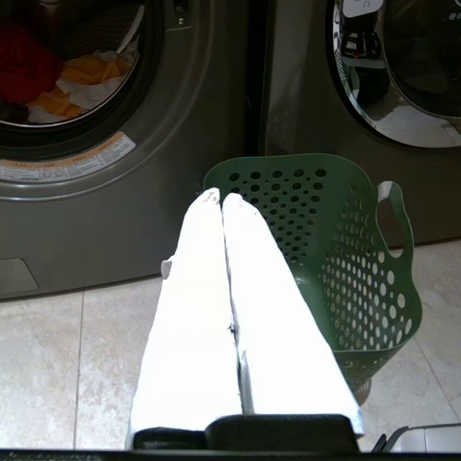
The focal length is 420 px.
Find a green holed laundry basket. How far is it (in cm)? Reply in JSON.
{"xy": [314, 196], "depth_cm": 79.4}
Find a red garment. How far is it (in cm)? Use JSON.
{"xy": [7, 69], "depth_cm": 91.2}
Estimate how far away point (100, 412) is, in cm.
76.3
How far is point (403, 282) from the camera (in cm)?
56.6
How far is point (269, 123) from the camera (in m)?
0.718
